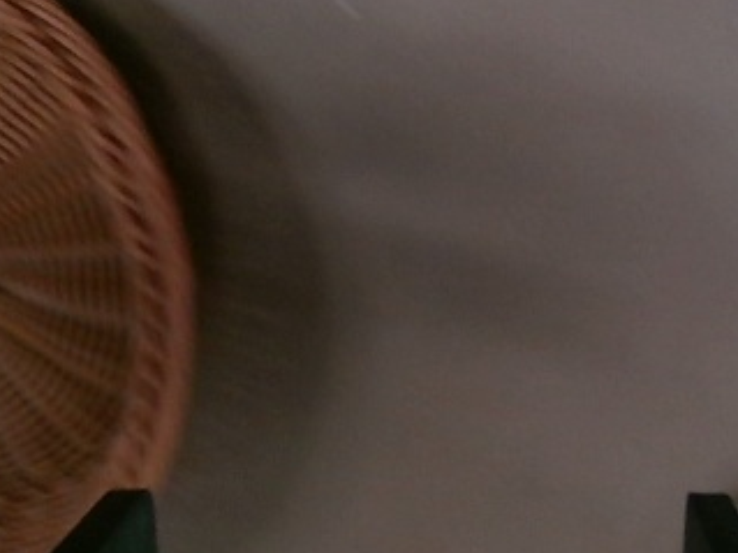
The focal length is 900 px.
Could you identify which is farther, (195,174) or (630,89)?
(195,174)

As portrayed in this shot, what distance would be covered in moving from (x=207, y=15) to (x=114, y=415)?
16.9 cm

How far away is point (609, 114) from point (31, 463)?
29.0 centimetres

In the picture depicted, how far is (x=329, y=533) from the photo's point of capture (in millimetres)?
392

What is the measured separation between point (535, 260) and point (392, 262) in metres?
0.057

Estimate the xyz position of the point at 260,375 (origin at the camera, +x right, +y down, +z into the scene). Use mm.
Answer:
(-44, 41, 385)

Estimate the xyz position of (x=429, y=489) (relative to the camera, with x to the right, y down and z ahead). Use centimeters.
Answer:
(2.5, 8.6, 37.1)

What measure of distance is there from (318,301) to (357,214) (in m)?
0.040

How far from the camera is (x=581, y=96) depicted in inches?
12.29

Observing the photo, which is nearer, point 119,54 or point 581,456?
point 581,456

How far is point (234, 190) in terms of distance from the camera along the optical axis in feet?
1.207

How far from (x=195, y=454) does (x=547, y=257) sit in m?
0.178

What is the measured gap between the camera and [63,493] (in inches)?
15.98

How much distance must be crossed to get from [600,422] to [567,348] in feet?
0.103

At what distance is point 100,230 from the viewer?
0.375 m

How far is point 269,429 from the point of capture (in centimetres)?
38.9

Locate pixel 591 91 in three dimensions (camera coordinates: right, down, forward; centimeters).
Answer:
(7.9, -6.6, 31.1)

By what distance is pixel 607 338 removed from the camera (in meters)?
0.330

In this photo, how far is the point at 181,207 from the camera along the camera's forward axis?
1.241 ft

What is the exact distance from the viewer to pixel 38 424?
1.350 ft

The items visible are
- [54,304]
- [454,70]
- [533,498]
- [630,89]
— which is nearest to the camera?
[630,89]

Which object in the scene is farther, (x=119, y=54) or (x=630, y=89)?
(x=119, y=54)

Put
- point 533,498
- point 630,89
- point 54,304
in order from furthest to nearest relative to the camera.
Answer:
point 54,304
point 533,498
point 630,89
